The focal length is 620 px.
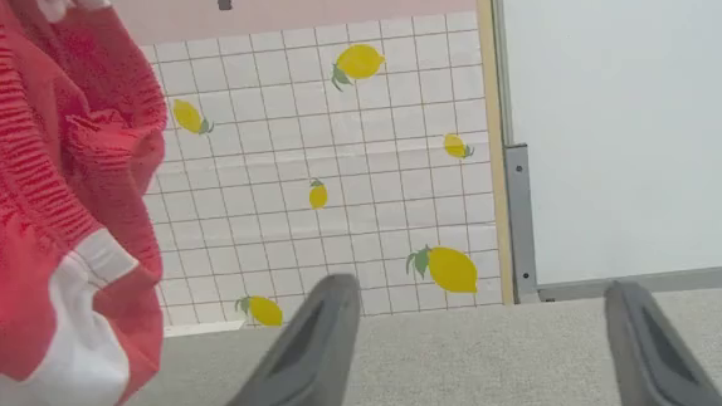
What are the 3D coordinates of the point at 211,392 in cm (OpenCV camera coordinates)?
(-10.4, 13.6, 45.6)

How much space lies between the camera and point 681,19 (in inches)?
39.01

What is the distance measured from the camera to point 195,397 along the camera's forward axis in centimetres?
45.2

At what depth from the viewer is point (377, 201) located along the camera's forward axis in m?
1.022

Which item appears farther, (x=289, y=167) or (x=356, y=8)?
(x=289, y=167)

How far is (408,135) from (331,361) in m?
0.906

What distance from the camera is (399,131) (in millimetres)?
986

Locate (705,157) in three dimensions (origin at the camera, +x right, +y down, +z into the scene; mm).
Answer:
(617, -84, 1045)

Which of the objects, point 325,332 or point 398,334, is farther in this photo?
point 398,334

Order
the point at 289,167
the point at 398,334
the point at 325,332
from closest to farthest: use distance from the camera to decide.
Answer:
the point at 325,332 < the point at 398,334 < the point at 289,167

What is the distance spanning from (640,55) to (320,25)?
53.7 centimetres

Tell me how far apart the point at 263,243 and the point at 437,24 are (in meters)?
0.455

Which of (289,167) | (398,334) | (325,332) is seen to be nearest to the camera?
(325,332)

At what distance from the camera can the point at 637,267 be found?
1.115m

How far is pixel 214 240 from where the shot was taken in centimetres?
109.1

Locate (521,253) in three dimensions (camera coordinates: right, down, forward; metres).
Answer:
(0.285, 0.089, 1.078)

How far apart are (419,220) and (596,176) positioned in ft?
1.135

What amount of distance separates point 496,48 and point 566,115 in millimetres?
213

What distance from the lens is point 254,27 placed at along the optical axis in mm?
981

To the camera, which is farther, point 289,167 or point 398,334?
point 289,167

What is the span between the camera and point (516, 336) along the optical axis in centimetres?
46.4

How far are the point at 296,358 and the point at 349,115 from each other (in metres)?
0.917

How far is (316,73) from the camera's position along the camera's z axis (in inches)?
38.76
